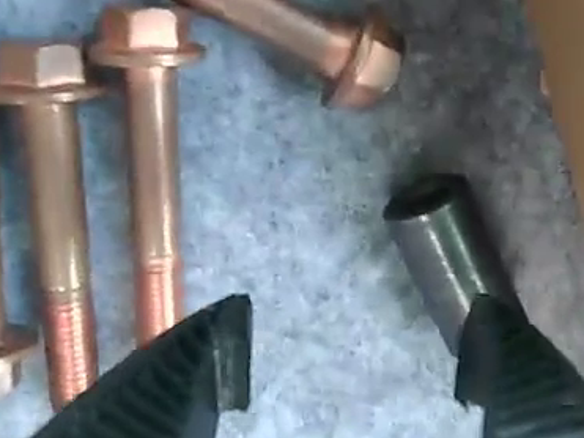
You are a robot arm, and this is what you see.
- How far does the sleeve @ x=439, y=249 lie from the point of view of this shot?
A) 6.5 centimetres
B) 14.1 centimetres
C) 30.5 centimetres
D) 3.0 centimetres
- B
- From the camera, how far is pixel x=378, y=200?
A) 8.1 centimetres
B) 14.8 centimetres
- B
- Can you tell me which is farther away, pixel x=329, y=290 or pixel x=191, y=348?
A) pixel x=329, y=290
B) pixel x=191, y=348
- A
